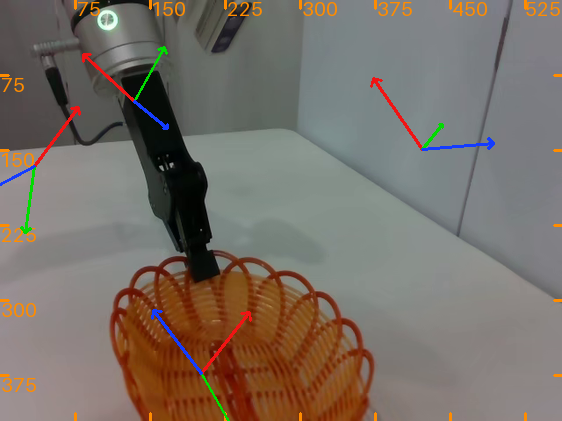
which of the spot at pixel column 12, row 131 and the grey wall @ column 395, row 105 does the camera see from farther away Seen from the camera, of the spot at pixel column 12, row 131 and the grey wall @ column 395, row 105 the further one is the spot at pixel column 12, row 131.
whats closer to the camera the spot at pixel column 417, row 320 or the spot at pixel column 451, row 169 In the comparison between the spot at pixel column 417, row 320 and the spot at pixel column 451, row 169, the closer to the camera is the spot at pixel column 417, row 320.
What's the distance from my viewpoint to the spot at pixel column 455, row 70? The depth of the spot at pixel column 455, row 70 is 57.5 cm.
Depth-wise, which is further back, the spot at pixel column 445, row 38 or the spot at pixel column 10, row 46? Checking the spot at pixel column 445, row 38 against the spot at pixel column 10, row 46, the farther from the camera turns out to be the spot at pixel column 10, row 46.
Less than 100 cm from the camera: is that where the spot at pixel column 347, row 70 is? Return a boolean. True
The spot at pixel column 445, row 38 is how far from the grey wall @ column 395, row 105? Going straight from the grey wall @ column 395, row 105 to the spot at pixel column 445, row 38 covers 11.3 cm.
